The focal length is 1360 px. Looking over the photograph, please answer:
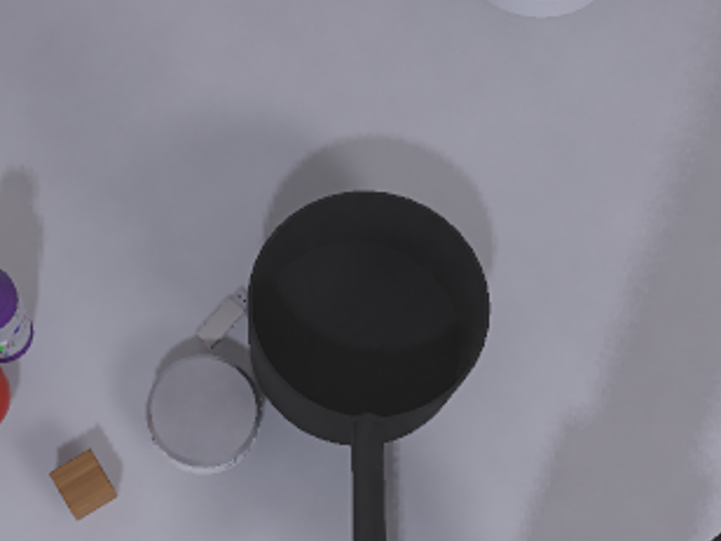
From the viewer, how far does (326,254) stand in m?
1.065

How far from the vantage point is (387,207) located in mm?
1004

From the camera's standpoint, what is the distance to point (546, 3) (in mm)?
1130

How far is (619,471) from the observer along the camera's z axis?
1.035m
